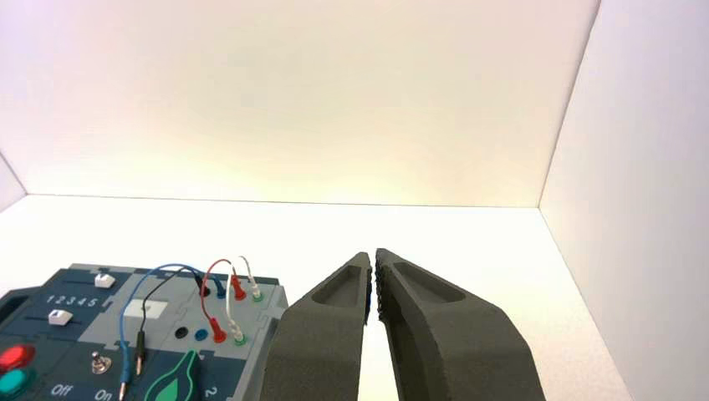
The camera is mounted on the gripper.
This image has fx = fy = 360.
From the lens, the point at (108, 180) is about 764 mm away.
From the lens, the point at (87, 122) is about 690 mm away.
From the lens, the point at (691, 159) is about 327 mm away.
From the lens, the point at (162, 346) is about 379 mm away.
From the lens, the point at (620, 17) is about 432 mm away.
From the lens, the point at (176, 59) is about 597 mm away.
